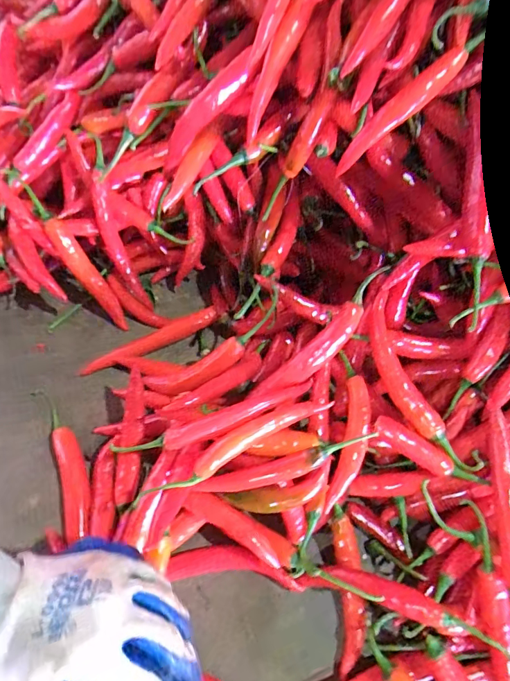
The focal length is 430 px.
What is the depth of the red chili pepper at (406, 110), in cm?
31.8
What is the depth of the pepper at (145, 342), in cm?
45.5
